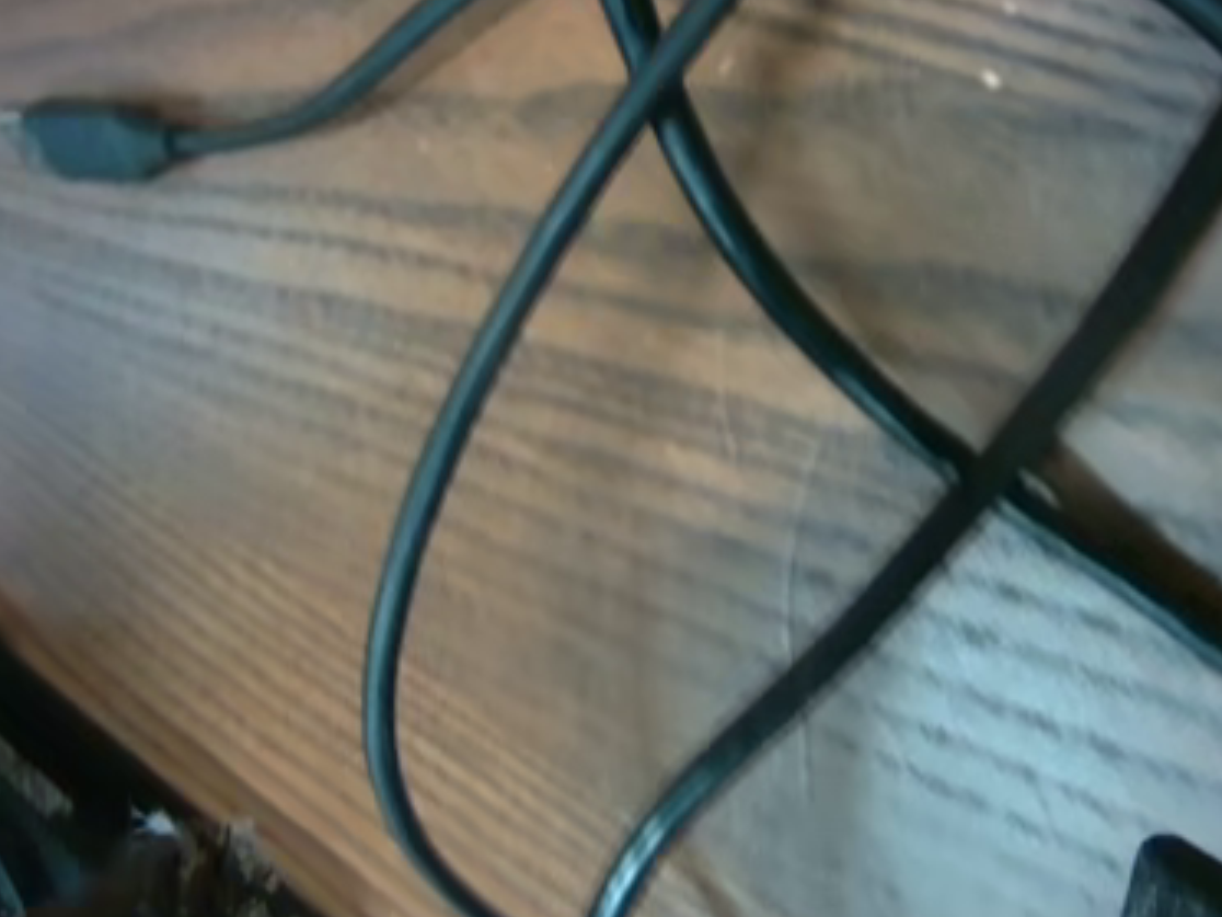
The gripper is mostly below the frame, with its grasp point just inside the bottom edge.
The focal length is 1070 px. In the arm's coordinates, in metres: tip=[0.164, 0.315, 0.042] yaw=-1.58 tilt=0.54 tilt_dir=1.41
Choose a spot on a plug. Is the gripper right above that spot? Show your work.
Plug: at (87, 139)
Where the gripper would land: (910, 647)
Error right in the image ≈ -0.160 m
Error up in the image ≈ 0.060 m
Image right, in the arm's axes = (cos(yaw), sin(yaw)) = (cos(-1.58), sin(-1.58)) = (-0.009, -1.000)
Image up, in the arm's axes = (-sin(yaw), cos(yaw)) = (1.000, -0.009)
Move = error right × image right + error up × image up = -0.160 × (-0.009, -1.000) + 0.060 × (1.000, -0.009) = (0.061, 0.159) m
New position = tip + move = (0.164, 0.315) + (0.061, 0.159) = (0.225, 0.474) m
Length of the move = √(0.061² + 0.159²) = 0.170 m
Lined up (within 0.02 m)? 0.170 ≥ 0.02, so no
